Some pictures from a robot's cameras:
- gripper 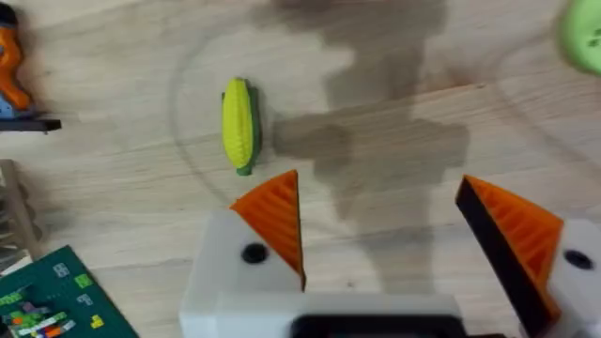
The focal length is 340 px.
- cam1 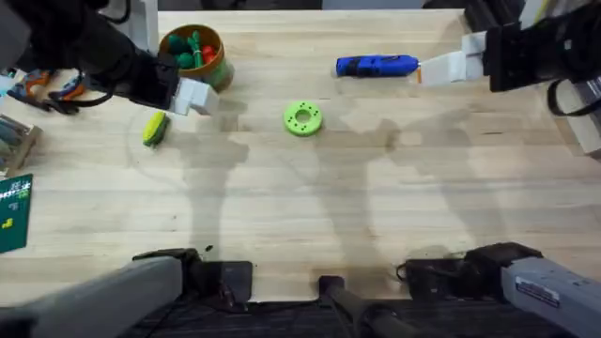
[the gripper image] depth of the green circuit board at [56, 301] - 44.0 centimeters
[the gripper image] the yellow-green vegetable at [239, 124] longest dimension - 9.3 centimeters
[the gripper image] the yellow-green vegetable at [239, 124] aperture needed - 3.8 centimeters
